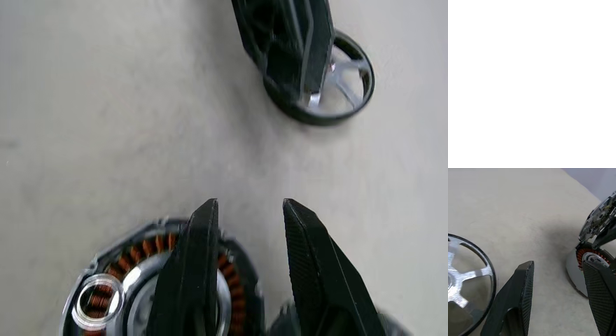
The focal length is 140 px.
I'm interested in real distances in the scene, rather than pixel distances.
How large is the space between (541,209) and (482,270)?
0.201 m

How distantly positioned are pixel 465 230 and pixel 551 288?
5.05 inches

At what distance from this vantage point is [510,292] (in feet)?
0.216

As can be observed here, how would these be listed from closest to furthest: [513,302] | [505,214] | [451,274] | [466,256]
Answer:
[513,302], [451,274], [466,256], [505,214]

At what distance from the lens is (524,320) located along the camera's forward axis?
6.6cm

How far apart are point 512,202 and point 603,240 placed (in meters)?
0.184

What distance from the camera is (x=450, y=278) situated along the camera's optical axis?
10.8cm

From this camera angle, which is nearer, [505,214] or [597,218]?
[597,218]

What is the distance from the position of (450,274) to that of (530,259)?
0.322 feet

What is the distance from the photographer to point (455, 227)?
17.4 cm

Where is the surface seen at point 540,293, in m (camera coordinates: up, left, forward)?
(-0.048, -0.010, 0.158)

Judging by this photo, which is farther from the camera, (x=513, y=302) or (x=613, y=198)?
(x=613, y=198)

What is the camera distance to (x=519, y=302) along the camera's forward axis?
0.202 ft

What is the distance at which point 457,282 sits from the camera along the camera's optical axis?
110 millimetres

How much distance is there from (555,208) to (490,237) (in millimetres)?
187

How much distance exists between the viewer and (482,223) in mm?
196

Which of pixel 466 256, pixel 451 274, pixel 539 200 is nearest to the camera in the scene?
pixel 451 274

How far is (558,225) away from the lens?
10.70 inches

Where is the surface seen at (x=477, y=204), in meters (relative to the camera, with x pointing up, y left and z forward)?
(0.073, 0.084, 0.219)

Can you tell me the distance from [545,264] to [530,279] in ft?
0.349

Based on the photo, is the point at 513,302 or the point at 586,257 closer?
the point at 513,302

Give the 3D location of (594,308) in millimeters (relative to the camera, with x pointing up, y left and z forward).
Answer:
(-34, -38, 80)

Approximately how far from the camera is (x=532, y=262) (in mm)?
107
